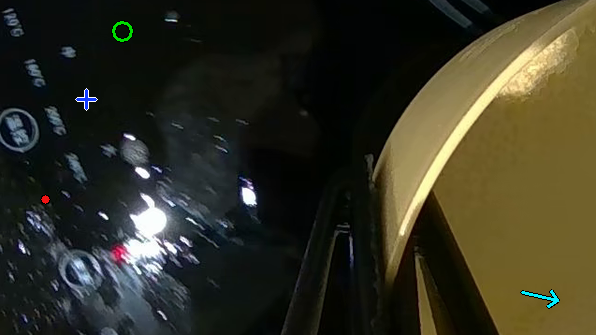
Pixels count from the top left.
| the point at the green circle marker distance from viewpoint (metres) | 0.194 |
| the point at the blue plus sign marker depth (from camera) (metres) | 0.198 |
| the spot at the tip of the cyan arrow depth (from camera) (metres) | 0.181 |
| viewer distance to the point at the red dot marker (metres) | 0.202 |
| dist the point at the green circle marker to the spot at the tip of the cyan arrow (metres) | 0.158 |
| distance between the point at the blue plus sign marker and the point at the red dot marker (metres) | 0.036 |
